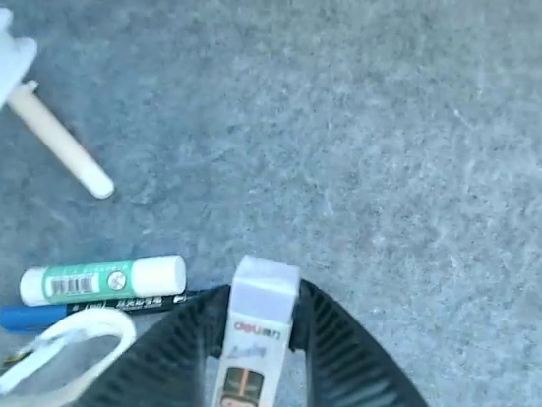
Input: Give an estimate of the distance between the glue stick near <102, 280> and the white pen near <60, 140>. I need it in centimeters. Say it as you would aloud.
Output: seven centimetres
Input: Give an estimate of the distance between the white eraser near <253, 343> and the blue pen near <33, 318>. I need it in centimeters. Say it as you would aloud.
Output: seventeen centimetres
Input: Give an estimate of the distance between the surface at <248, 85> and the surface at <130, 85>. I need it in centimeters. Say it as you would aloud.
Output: six centimetres
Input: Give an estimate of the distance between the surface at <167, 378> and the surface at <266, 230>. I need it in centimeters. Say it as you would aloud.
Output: fourteen centimetres
